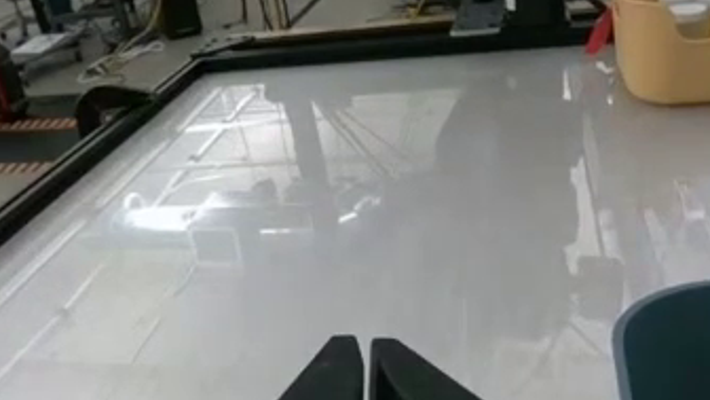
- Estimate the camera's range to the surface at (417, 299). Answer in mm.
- about 335 millimeters
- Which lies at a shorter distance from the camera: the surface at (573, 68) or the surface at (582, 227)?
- the surface at (582, 227)
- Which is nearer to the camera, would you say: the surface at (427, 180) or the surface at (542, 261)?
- the surface at (542, 261)
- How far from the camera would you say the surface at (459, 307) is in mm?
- about 326 millimeters
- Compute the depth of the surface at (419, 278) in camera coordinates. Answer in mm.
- about 348 millimeters
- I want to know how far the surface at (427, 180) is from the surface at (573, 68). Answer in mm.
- about 190 millimeters
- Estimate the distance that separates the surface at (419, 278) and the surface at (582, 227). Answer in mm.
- about 91 millimeters
